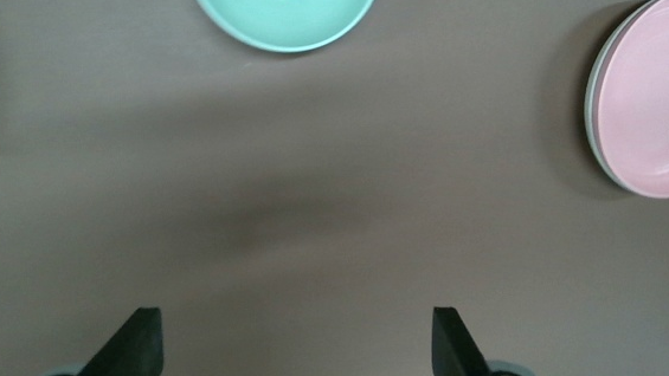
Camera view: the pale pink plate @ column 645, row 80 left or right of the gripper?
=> Right for the pale pink plate @ column 645, row 80.
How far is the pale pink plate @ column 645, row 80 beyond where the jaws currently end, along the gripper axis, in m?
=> Approximately 0.282 m.
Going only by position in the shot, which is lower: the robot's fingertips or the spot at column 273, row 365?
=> In the shot, the spot at column 273, row 365 appears lower than the robot's fingertips.
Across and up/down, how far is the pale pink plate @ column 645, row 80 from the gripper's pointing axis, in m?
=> Move 0.316 m to the right and 0.099 m up.
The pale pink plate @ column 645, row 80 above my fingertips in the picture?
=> Yes.
